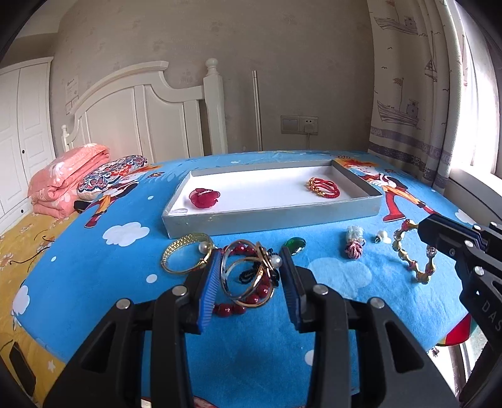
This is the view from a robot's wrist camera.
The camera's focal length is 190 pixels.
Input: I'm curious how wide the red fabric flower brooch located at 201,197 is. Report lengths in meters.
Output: around 0.031 m
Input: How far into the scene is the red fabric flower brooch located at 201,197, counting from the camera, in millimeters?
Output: around 277 mm
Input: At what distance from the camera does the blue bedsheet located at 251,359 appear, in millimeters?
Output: around 102 mm
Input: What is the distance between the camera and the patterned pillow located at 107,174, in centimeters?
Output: around 62.1 cm
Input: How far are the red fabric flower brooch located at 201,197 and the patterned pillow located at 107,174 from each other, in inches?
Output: around 24.6 in
